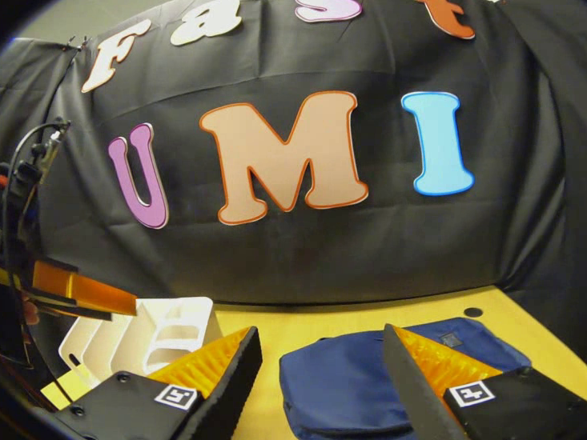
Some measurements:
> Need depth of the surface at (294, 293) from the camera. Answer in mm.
672 millimeters.
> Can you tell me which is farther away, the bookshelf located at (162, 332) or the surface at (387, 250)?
The surface at (387, 250).
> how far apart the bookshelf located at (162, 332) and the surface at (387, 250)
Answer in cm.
55.1 centimeters.
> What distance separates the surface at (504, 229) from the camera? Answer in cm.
56.0 centimeters.
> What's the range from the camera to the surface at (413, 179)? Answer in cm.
56.8 centimeters.
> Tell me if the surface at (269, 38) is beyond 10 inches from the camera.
Yep.
